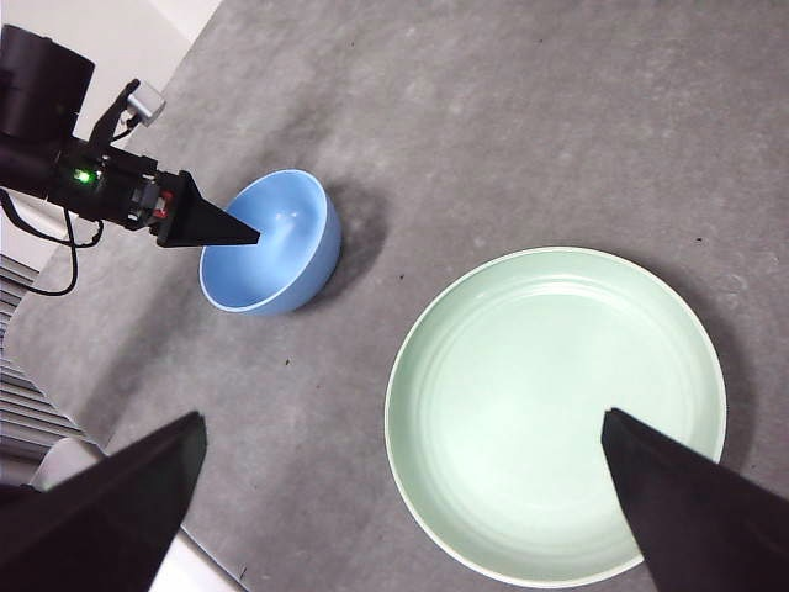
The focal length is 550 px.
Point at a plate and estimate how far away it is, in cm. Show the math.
Position in the image: (556, 407)
Edge pixels: (444, 551), (655, 276)
Apparent span = sqrt((655 - 444)^2 + (551 - 276)^2) = 347 px
Actual span ≈ 19.8 cm
Depth = focal length * actual span / apparent span = 550 * 19.8 / 347 = 31.4 cm
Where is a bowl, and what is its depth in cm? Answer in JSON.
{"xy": [290, 241], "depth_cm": 51.8}
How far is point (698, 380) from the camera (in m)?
0.298
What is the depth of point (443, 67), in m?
0.534
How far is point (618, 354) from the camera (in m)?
0.337
